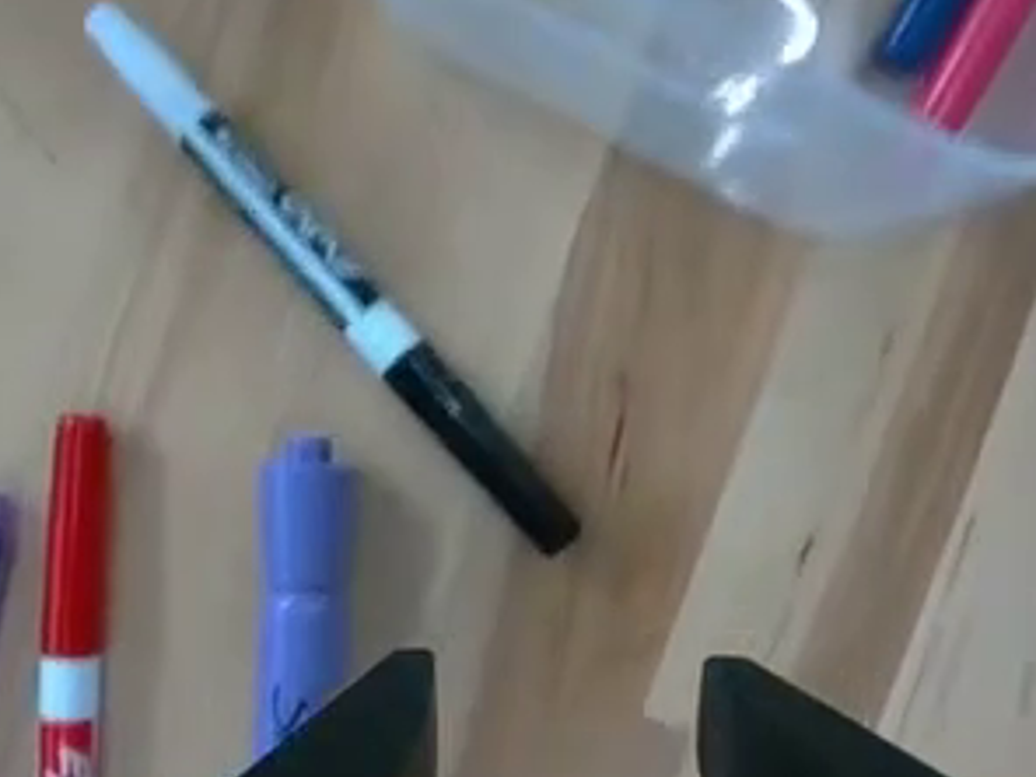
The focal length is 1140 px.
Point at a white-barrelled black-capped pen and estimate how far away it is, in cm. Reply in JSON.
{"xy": [334, 271], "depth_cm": 21.2}
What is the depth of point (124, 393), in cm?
22.3
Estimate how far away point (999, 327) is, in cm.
21.7
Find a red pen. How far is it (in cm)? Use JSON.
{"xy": [71, 666], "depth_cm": 21.5}
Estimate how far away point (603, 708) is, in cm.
22.0
